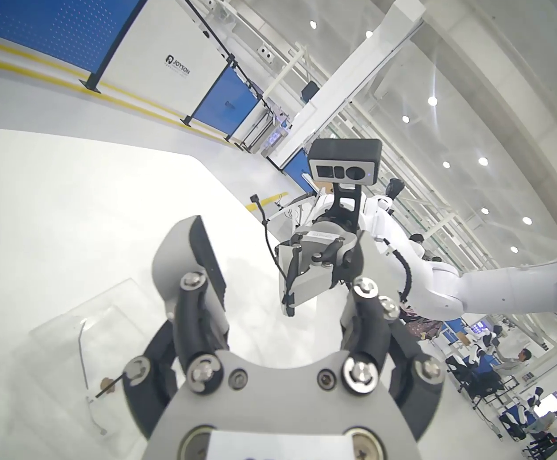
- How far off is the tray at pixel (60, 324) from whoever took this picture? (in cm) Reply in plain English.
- The tray at pixel (60, 324) lies at roughly 18 cm from the camera.
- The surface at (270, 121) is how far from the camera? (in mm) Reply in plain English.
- The surface at (270, 121) has a depth from the camera of 4315 mm.
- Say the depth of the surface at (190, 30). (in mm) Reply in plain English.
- The surface at (190, 30) is at a depth of 1975 mm.
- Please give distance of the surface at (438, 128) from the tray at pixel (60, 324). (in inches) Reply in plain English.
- The distance separating the surface at (438, 128) and the tray at pixel (60, 324) is roughly 213 in.
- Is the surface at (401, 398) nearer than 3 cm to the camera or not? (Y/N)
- N
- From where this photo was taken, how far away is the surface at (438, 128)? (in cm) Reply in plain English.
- Measured from the camera, the surface at (438, 128) is 392 cm away.
